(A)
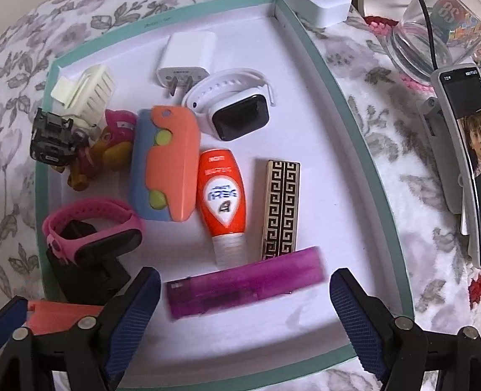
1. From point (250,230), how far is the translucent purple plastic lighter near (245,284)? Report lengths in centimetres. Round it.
It's about 6cm.
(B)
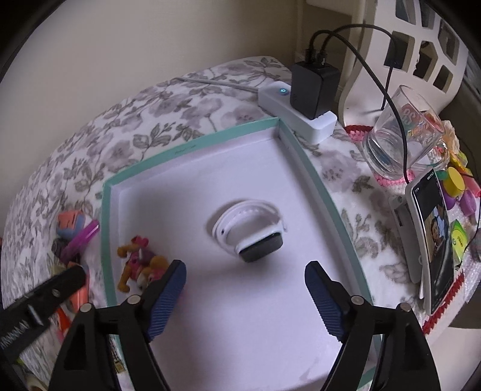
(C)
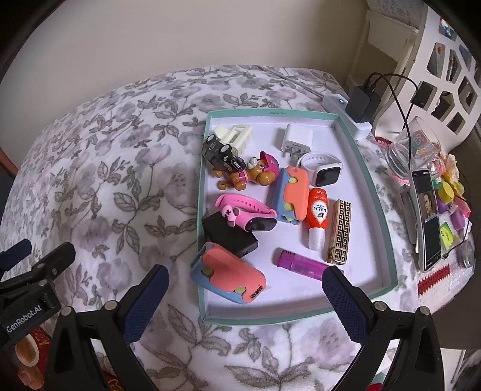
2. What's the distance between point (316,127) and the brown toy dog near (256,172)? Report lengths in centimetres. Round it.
~18cm
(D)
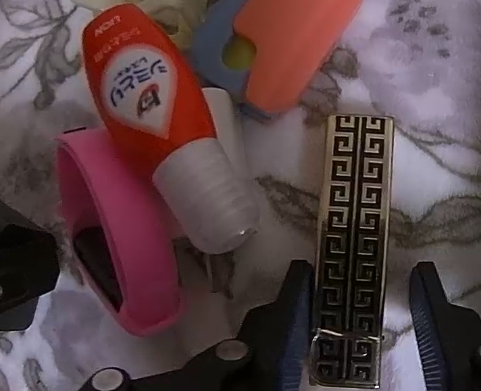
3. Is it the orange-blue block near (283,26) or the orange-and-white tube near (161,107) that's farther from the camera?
It would be the orange-blue block.
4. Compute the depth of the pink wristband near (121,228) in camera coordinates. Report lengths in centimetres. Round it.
The depth is 10cm.
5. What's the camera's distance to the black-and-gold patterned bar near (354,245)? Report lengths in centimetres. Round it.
Approximately 11cm.
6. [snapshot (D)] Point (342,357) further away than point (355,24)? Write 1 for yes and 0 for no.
0
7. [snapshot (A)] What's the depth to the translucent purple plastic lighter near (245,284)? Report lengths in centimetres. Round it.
Depth: 11cm.
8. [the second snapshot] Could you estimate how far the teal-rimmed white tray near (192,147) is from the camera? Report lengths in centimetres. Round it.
Estimated at 20cm.
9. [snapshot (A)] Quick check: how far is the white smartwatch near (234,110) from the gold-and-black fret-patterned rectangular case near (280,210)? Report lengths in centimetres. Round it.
About 7cm, straight-line.
